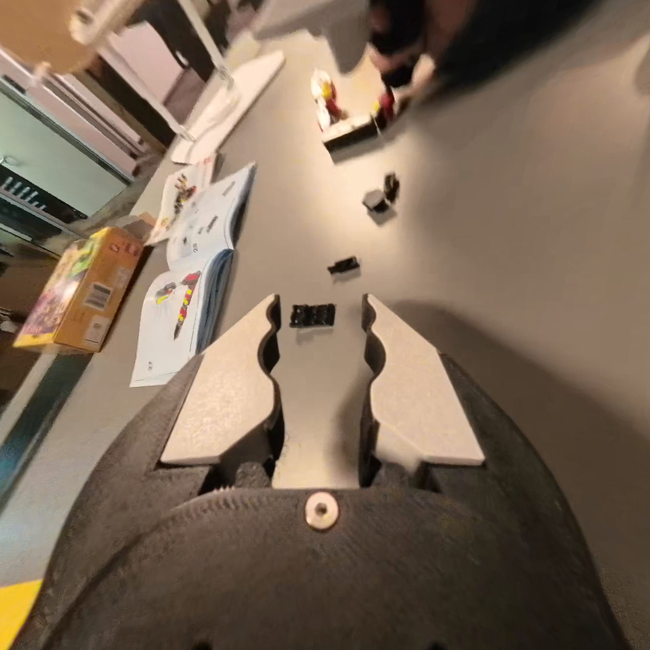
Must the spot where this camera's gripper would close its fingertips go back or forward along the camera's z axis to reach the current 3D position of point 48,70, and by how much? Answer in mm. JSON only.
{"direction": "forward", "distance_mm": 154}

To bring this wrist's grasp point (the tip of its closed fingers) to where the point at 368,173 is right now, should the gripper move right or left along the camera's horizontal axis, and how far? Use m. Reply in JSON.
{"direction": "right", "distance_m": 0.035}

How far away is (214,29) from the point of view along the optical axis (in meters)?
2.15

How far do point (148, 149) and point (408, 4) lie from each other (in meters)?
4.75

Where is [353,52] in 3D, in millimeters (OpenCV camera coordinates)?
(19, -178, 178)

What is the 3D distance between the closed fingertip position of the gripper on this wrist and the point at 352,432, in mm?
75

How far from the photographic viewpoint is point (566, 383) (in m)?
0.11

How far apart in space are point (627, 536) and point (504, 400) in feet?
0.17

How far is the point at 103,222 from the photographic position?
3.39m

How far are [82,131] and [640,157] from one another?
458.4 cm

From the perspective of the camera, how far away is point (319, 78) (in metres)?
0.27

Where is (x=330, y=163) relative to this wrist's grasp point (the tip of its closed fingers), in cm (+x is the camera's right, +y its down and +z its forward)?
(0.5, -13.7, 10.5)

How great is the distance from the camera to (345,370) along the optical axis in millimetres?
164

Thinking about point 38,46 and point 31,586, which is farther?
point 38,46

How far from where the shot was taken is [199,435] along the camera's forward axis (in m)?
0.07

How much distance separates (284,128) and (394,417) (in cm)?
37.7

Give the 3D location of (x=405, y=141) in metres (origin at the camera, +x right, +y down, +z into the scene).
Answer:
(0.065, -0.148, 0.219)

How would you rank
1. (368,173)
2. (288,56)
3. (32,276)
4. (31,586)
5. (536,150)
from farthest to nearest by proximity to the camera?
(32,276) → (288,56) → (368,173) → (536,150) → (31,586)

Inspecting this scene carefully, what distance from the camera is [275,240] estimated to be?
0.823 ft

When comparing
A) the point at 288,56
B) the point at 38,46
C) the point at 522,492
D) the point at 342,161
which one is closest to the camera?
the point at 522,492

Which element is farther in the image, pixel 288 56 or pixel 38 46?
pixel 288 56

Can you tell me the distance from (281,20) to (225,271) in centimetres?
17.8

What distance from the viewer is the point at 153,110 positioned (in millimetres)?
2362

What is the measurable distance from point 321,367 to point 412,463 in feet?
0.36

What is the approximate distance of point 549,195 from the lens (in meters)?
0.15

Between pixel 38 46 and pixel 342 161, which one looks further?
pixel 38 46

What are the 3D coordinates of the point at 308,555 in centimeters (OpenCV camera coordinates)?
(-0.3, 3.8, 4.5)
